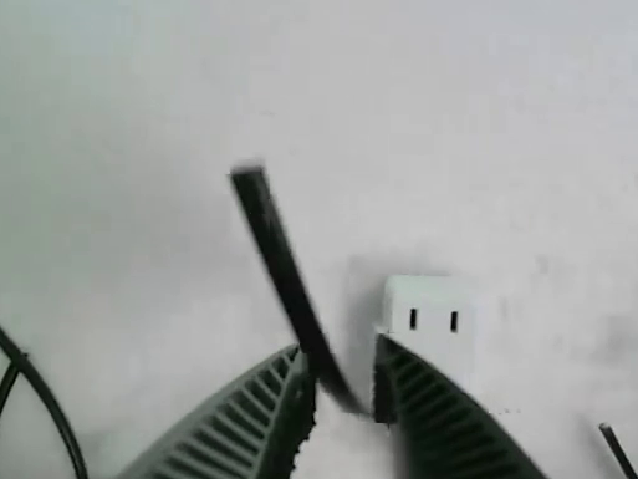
- est. distance the white outlet socket seen at [430, 320] to pixel [404, 44]: 0.095m
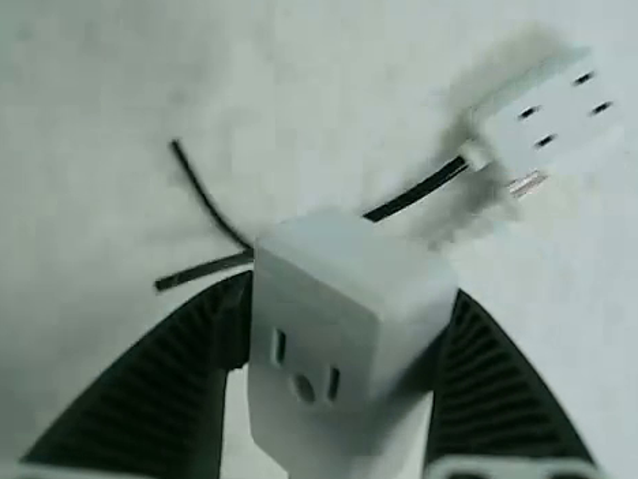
- est. distance pixel [319, 205] to pixel [318, 22]: 0.069m
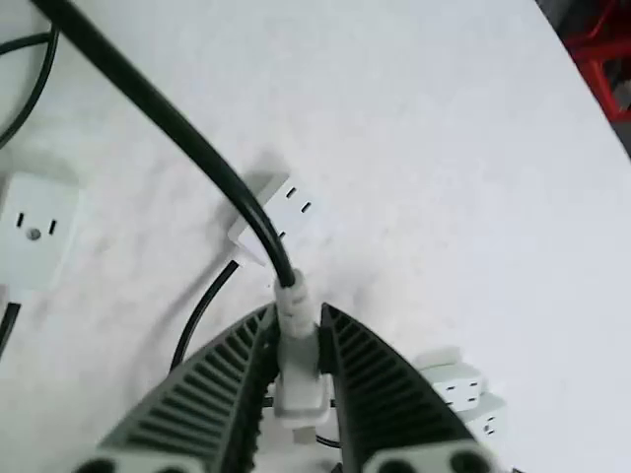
- est. distance pixel [457, 140] to the white two-prong plug seen at [296, 379]: 0.269m
